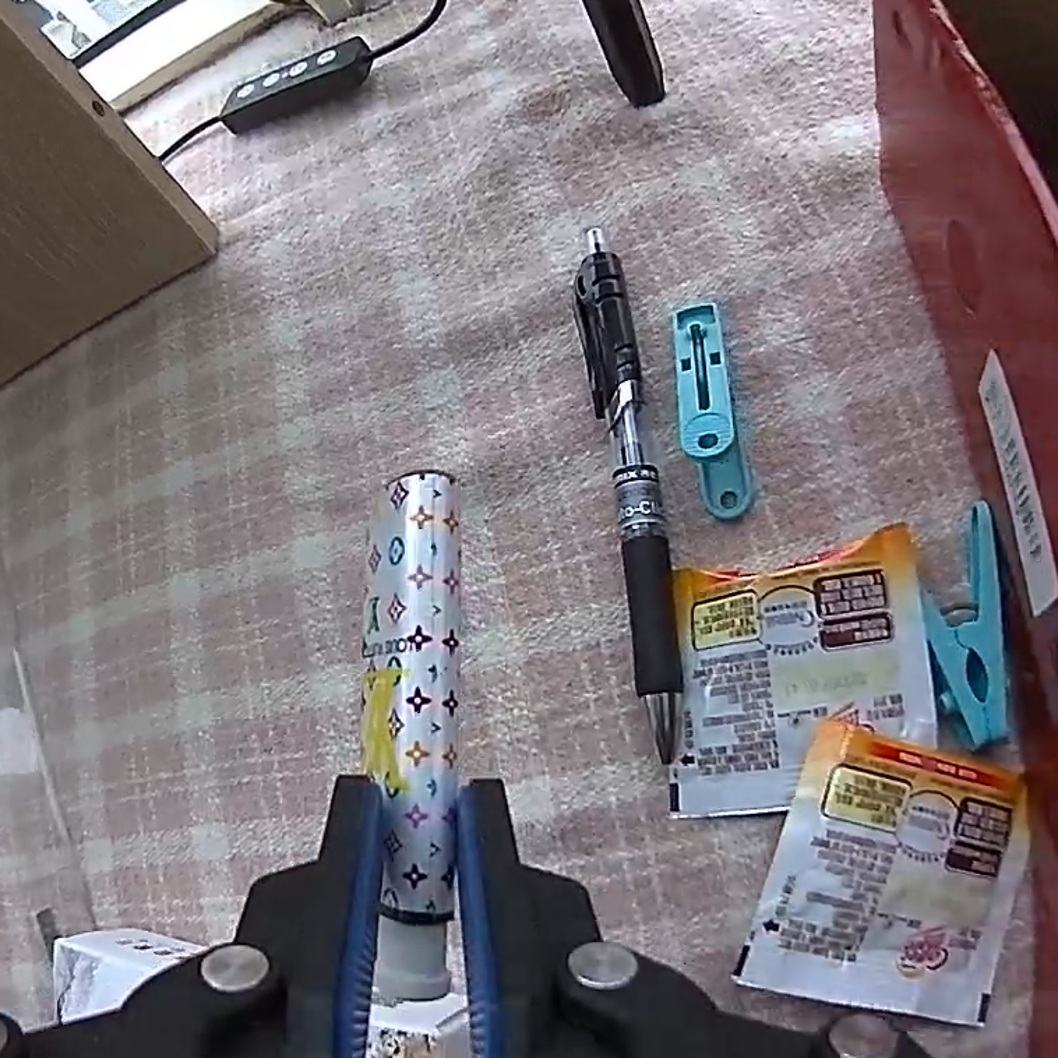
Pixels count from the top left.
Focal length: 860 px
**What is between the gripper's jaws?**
The end of a patterned white tube

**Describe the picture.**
A black gripper with blue-lined jaws is around the end of a patterned white tube on a checked cloth, with a pen, two teal clips and two packets nearby.

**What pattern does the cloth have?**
It has a pink and pale checked pattern.

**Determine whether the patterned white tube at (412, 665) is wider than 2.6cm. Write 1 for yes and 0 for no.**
0

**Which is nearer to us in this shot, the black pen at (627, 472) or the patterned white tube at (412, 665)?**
the patterned white tube

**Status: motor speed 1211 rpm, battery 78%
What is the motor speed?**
1211 rpm

